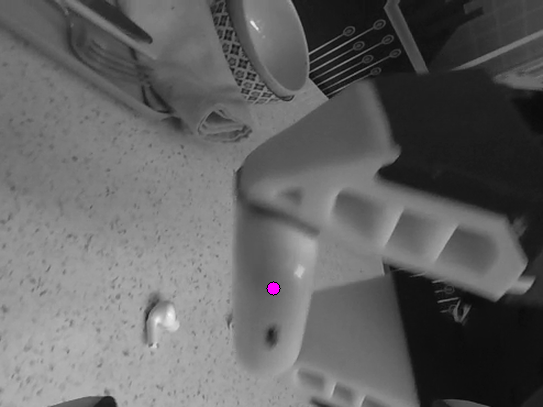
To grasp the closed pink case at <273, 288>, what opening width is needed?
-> 2.0 centimetres
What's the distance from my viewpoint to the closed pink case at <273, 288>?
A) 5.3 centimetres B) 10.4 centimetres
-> B) 10.4 centimetres
